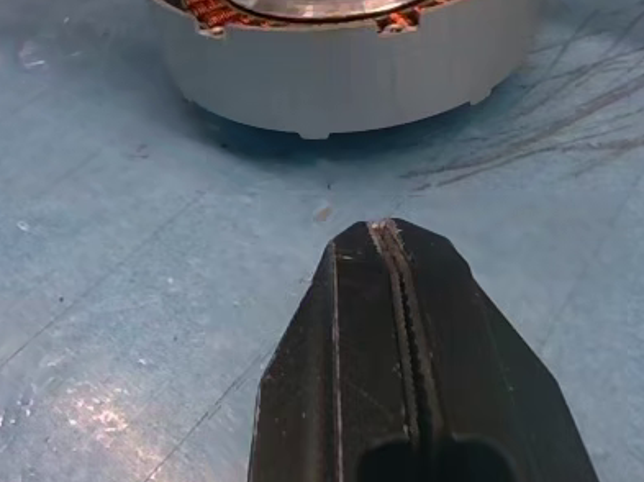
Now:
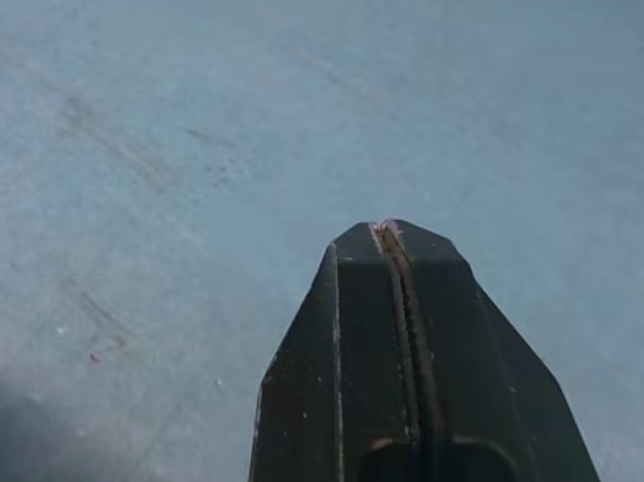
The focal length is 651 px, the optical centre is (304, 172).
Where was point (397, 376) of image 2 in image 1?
on the gripper
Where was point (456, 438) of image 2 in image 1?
on the gripper
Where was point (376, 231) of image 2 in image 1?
on the gripper
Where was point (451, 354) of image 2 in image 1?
on the gripper
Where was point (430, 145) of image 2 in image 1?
out of view
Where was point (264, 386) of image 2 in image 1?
on the gripper
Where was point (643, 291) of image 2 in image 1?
out of view
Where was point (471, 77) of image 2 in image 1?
out of view
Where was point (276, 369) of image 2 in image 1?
on the gripper
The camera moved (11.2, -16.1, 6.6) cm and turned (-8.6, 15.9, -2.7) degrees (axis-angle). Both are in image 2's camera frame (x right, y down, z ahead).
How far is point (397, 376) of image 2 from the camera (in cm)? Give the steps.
In image 1: it moves with the camera, so can't triangulate
Depth by eye ≈ 6.5 cm
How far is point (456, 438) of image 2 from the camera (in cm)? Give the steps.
In image 1: it moves with the camera, so can't triangulate
Depth by eye ≈ 5.9 cm
